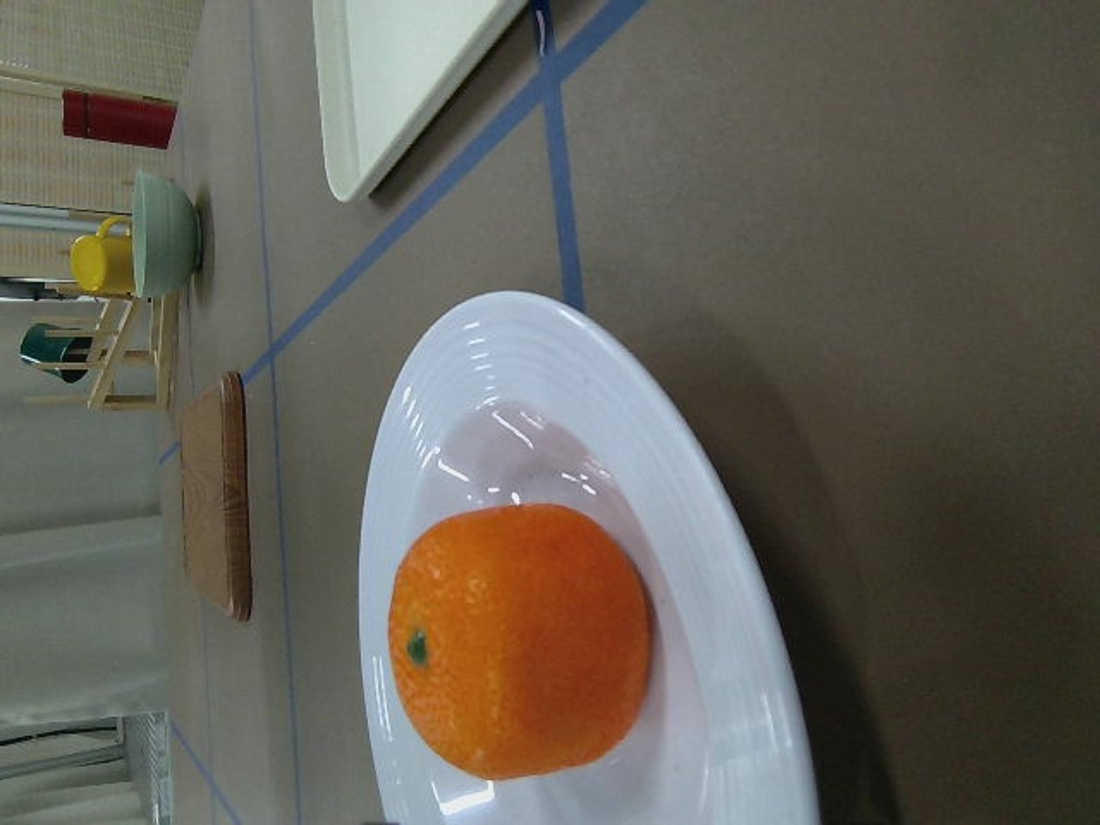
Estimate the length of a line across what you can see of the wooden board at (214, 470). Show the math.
Physical size ≈ 20.1 cm
Opposite edges: (211, 388), (219, 606)
Size in the image = sqrt((219 - 211)^2 + (606 - 388)^2) = 218 px
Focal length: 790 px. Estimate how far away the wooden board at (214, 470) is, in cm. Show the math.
Depth = focal length * physical size / size in the image = 790 * 20.1 / 218 = 72.8 cm
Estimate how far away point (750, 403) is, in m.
0.183
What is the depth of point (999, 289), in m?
0.134
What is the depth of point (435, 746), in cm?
19.5
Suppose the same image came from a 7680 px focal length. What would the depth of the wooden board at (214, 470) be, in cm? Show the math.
Depth = focal length * physical size / size in the image = 7680 * 20.1 / 218 = 708.1 cm
